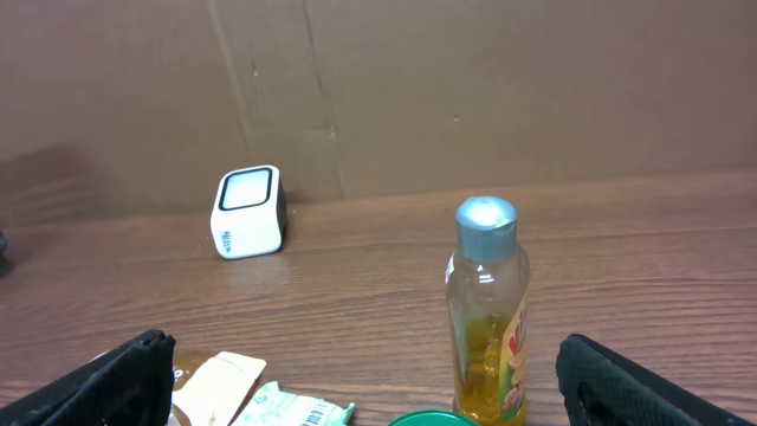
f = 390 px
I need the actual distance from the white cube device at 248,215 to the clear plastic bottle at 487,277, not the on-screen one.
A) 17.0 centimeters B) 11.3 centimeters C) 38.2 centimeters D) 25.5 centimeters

C

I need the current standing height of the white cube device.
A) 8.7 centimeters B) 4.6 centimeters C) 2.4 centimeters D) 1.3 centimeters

A

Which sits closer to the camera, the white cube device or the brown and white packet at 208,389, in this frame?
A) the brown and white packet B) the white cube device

A

